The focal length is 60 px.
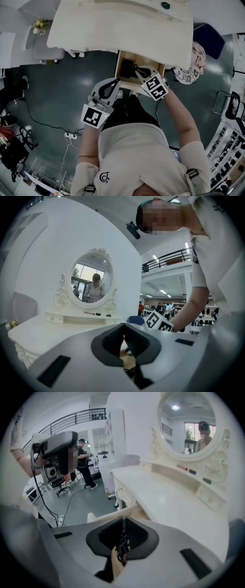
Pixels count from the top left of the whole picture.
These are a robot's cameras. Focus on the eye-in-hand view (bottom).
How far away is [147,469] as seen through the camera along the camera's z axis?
1.647 feet

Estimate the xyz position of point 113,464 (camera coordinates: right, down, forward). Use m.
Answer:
(-0.231, -0.522, 1.190)

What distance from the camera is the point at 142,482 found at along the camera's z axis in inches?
13.57

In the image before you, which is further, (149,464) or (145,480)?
(149,464)

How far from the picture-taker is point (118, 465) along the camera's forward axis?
1221 millimetres

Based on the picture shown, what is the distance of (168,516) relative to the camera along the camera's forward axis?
0.516 feet

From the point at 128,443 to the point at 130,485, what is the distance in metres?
1.01

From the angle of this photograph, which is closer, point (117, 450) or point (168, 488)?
point (168, 488)

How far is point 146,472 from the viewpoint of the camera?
0.48 meters

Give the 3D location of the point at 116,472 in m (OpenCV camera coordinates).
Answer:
(-0.075, -0.161, 0.553)

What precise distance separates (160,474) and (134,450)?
66.0 cm

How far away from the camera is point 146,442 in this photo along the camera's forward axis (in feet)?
1.81

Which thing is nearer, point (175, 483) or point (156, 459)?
point (175, 483)

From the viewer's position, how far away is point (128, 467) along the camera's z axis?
66.0 centimetres

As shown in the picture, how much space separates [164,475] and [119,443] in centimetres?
108.0

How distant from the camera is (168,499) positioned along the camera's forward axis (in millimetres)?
215

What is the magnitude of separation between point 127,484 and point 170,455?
430mm
